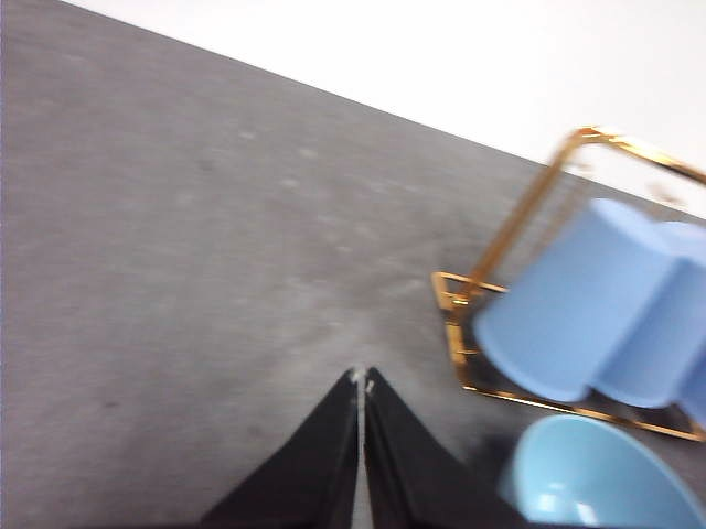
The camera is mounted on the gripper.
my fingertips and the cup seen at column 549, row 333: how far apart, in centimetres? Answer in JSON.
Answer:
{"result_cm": 20.9}
